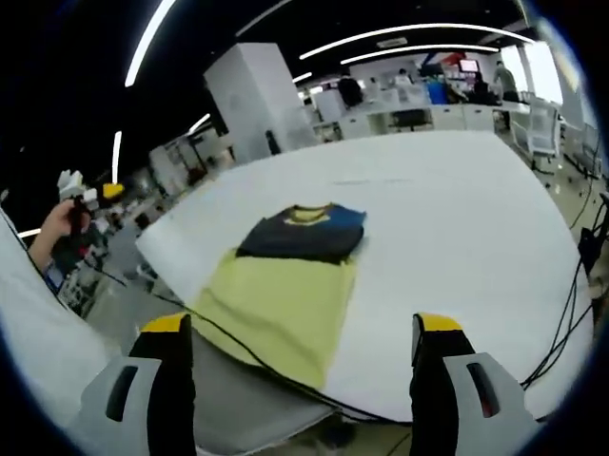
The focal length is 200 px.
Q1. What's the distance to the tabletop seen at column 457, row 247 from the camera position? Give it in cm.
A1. 28.4

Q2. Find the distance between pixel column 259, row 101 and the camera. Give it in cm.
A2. 256.8

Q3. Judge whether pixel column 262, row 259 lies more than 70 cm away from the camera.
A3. nope

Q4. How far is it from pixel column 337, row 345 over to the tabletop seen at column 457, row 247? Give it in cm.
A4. 26.8

